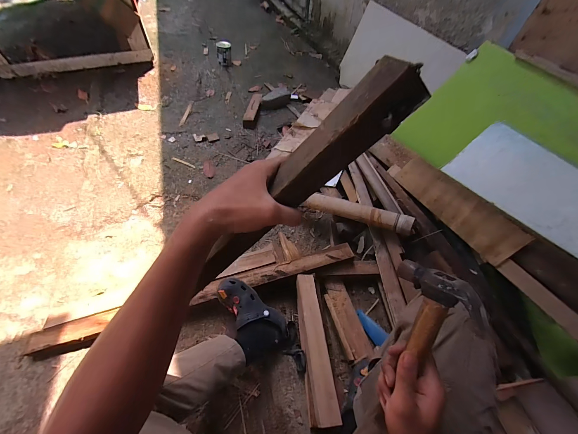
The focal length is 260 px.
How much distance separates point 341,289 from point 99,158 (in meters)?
1.319

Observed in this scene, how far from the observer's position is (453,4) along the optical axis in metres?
1.119

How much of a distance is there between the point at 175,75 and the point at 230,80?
0.433 m

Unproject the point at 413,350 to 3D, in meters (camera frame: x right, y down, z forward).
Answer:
(0.144, 0.153, 0.298)

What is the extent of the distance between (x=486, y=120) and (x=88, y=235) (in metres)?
1.607

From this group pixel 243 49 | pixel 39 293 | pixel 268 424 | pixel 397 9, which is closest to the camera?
pixel 268 424

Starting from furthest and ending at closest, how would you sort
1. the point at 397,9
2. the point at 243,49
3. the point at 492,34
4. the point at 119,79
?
the point at 243,49
the point at 119,79
the point at 397,9
the point at 492,34

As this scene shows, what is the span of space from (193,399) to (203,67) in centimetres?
207.5

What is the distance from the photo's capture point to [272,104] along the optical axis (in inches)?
62.51

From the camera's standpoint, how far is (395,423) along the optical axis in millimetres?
294

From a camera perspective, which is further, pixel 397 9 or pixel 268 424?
pixel 397 9

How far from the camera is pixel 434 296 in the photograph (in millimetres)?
277

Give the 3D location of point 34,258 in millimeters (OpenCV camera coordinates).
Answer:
(-956, 156, 972)

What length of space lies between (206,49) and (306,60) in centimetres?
80.4

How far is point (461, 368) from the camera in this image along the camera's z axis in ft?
1.214

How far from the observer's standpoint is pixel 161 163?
1.303m

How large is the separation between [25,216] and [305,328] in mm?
1233

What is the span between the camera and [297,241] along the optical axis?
1.041 metres

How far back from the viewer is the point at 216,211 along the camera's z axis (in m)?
0.259

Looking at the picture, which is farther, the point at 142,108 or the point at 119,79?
the point at 119,79

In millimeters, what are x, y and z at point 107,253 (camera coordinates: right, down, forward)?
(-692, 138, 988)

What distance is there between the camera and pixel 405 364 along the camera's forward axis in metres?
0.299

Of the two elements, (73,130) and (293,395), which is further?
(73,130)
